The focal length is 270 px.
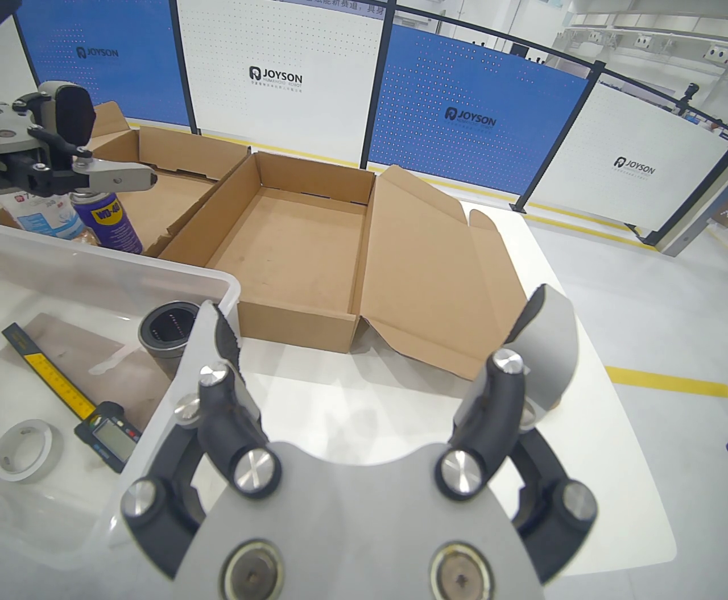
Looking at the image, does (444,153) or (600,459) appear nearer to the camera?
(600,459)

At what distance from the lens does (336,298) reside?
354mm

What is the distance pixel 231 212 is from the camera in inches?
16.00

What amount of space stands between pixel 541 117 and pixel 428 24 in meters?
1.04

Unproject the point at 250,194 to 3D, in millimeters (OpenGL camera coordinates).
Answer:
(-194, 164, -462)

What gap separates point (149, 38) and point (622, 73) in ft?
12.66

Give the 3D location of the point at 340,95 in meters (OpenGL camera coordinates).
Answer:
(-0.173, 1.470, -2.011)

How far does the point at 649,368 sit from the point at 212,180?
6.991 ft

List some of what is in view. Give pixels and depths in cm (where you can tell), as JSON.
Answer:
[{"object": "dark metal cylinder", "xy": [170, 330], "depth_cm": 23.4}, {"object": "white ring", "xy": [28, 450]}, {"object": "yellow caliper", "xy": [61, 398]}]

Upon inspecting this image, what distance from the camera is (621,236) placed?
7.934ft

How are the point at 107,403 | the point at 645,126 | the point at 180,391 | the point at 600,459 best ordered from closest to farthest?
1. the point at 180,391
2. the point at 107,403
3. the point at 600,459
4. the point at 645,126

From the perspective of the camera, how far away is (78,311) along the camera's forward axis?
0.921ft

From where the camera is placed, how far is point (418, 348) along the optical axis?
253mm

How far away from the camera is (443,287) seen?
0.35 m

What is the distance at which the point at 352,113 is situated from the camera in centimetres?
209.6

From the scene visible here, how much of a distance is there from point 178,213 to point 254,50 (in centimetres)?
219.3

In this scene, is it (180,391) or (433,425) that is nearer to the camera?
(180,391)

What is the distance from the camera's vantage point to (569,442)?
0.28 m
